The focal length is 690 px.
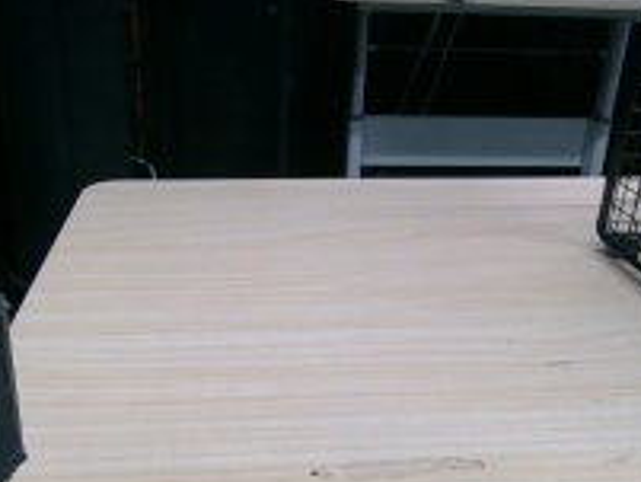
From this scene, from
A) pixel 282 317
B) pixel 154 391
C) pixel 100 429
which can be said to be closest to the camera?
pixel 100 429

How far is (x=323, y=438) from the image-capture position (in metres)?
0.236

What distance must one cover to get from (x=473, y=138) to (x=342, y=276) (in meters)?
1.700

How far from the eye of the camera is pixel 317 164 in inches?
87.15

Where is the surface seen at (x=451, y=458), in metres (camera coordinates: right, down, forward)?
(0.043, 0.072, 0.230)

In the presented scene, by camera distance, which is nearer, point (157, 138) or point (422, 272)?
point (422, 272)

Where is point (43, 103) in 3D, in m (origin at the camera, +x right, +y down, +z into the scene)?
(-0.518, -0.255, 1.280)

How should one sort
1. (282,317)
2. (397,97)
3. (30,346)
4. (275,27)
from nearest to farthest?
(30,346)
(282,317)
(275,27)
(397,97)

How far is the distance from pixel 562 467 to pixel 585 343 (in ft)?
0.296

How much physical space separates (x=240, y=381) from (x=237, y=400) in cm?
1.3

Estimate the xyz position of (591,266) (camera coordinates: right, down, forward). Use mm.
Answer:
(148, 14, 384)

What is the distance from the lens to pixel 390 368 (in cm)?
28.0

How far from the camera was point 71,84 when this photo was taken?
1.276 m

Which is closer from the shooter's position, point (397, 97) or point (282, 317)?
point (282, 317)

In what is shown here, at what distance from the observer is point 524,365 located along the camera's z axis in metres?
0.286

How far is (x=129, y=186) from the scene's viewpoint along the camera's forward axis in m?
0.477

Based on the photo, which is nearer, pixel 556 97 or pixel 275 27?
pixel 275 27

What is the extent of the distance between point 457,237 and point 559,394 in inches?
6.30

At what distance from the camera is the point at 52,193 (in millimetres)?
1341

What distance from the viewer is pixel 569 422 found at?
25.1cm

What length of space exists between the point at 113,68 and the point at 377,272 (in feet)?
3.475

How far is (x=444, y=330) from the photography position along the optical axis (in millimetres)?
309

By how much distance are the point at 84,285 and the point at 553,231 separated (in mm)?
276
